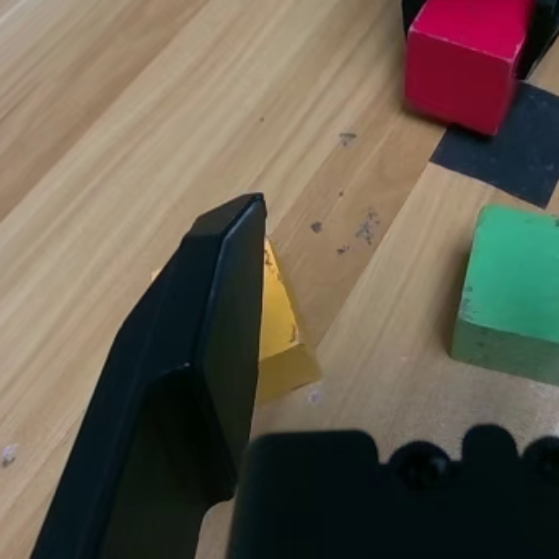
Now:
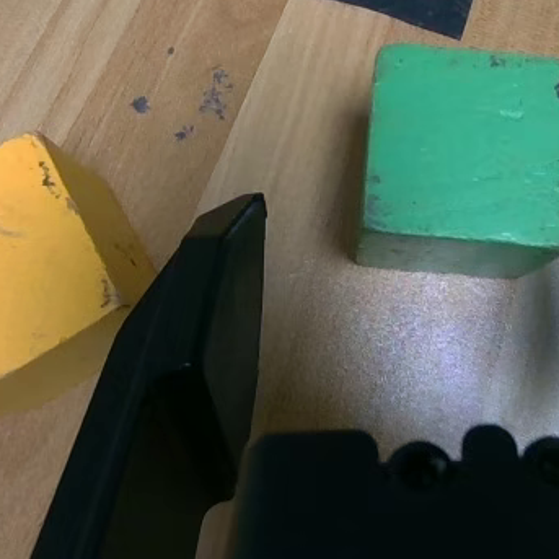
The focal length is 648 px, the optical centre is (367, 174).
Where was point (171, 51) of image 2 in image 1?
[341, 194]
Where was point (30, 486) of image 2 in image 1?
hidden
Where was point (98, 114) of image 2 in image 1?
[288, 230]
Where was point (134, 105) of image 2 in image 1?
[312, 226]
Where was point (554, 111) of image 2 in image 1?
out of view
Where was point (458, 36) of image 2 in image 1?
[544, 206]
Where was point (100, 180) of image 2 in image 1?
[285, 272]
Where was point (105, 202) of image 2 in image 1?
[288, 286]
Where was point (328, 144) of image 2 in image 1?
[441, 270]
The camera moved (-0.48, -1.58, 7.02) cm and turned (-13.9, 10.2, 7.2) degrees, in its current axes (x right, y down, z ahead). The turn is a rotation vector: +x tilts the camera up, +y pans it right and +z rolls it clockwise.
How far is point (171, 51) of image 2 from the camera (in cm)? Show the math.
Same point in image 1: (341, 194)
Lens distortion: small
With the camera's turn undone = (341, 194) rotated by (13.9, -10.2, -7.2) degrees = (214, 44)
Parallax in x = 214 − 171 = 43 px
Pixels from centre = 214 − 367 = -153 px
Depth = (focal length × move right − pixels from centre × move ahead) / parallax = (648 × (-0.48) − (-153) × 7.02) / 43 = (-311.04 − (-1074.06)) / 43 = 763.02 / 43 = 17.7 cm
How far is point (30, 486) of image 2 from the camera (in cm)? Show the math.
Same point in image 1: hidden, so can't triangulate
Depth by eye ≈ 14.0 cm
